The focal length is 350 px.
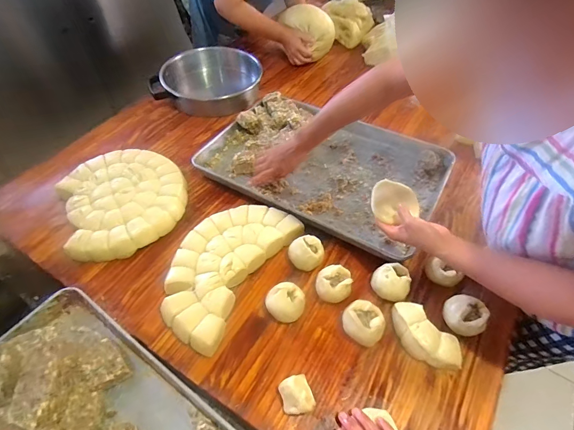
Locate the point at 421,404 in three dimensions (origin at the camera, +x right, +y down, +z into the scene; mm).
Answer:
(233, 328, 597)

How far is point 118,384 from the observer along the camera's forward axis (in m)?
0.650

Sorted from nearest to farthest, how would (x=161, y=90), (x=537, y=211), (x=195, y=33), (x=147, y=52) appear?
1. (x=537, y=211)
2. (x=161, y=90)
3. (x=195, y=33)
4. (x=147, y=52)

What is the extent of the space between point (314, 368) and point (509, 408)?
4.116ft

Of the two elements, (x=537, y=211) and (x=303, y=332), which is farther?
(x=303, y=332)

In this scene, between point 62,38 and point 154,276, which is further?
point 62,38

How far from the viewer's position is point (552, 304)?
470 mm

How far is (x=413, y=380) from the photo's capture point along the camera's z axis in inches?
24.45

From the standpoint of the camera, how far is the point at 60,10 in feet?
5.596

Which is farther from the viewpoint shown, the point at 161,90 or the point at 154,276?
the point at 161,90

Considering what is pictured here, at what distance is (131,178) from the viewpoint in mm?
875

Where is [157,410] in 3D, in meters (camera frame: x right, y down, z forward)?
(-0.235, 0.356, 0.630)

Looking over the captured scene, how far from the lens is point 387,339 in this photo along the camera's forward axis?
65.3cm

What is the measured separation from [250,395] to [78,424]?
27.9 cm

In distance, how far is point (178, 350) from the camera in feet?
2.122

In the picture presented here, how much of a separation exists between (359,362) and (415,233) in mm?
258

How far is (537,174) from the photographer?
46.2cm

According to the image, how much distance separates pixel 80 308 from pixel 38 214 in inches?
10.32

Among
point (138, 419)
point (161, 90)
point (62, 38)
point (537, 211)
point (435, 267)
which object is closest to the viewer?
point (537, 211)

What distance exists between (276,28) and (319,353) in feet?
3.648

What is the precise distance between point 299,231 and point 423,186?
0.374 m

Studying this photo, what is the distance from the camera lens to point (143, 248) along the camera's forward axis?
79.6 centimetres

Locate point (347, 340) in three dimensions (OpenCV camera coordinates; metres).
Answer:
(0.117, 0.241, 0.663)
